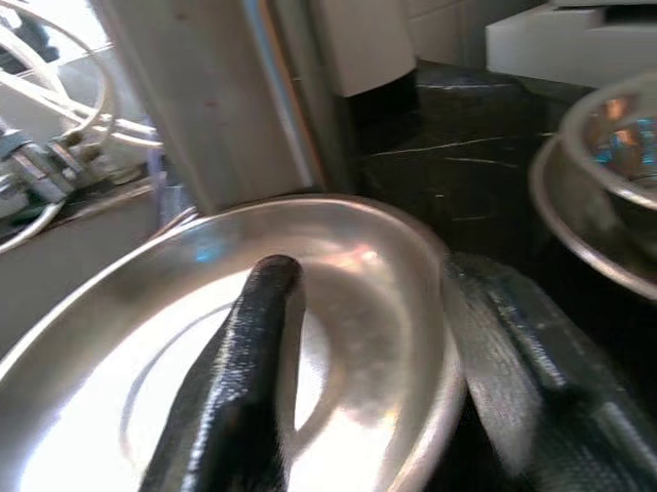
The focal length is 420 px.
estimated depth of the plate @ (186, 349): 0.21 meters
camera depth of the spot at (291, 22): 0.21 meters
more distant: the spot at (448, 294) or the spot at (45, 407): the spot at (45, 407)
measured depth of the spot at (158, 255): 0.24 meters
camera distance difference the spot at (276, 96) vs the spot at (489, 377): 0.15 meters
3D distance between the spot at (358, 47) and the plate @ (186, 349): 0.29 meters
